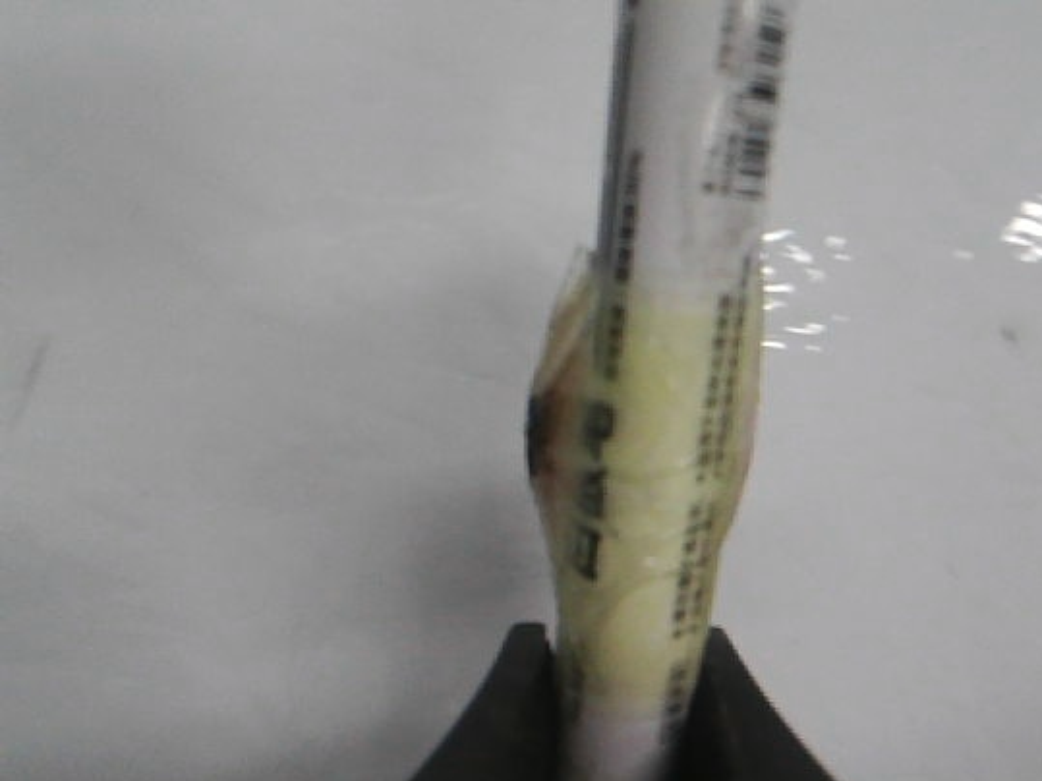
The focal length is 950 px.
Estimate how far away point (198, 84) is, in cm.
15.5
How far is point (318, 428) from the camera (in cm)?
16.7
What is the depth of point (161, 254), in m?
0.158
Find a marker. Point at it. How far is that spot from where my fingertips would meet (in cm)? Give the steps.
Where the fingertips would meet: pixel (616, 696), depth ≈ 11.6 cm
Marker: pixel (642, 406), depth ≈ 8.6 cm
Ahead = object depth − fingertip depth = 8.6 − 11.6 = -3.0 cm
Right of the fingertips ≈ 0.2 cm
Down from the fingertips ≈ -3.5 cm
Total distance = √(ahead² + right² + down²) = √((-3.0)² + 0.2² + (-3.5)²) = 4.6 cm
